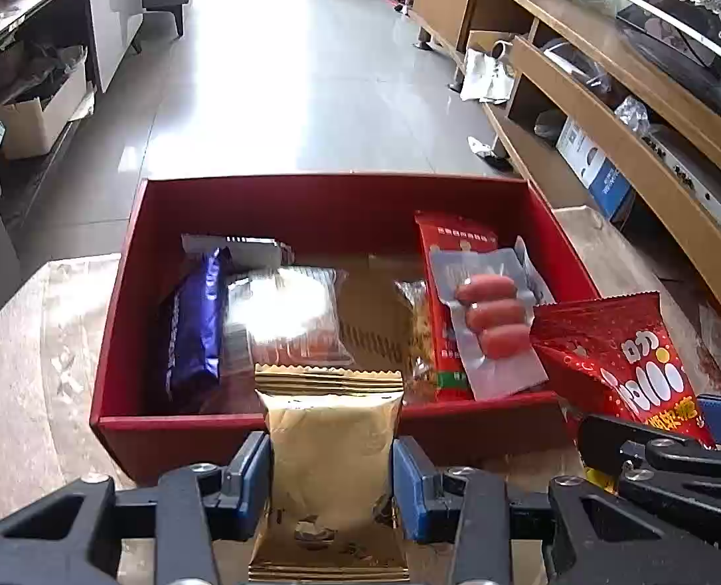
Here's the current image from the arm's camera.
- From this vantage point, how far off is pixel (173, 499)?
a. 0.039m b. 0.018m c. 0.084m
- c
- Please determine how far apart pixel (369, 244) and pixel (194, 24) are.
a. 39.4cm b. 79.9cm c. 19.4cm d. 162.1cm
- d
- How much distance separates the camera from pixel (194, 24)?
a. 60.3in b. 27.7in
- a
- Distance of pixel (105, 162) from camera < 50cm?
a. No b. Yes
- a
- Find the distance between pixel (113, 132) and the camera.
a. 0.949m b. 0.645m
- a
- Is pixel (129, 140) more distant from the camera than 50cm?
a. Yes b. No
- a
